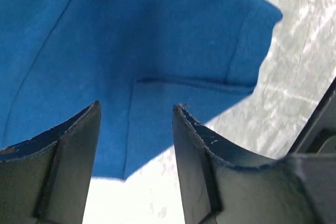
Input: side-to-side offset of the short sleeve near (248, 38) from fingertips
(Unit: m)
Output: right by 0.080
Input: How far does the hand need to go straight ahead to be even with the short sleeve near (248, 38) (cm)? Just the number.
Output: 5.1
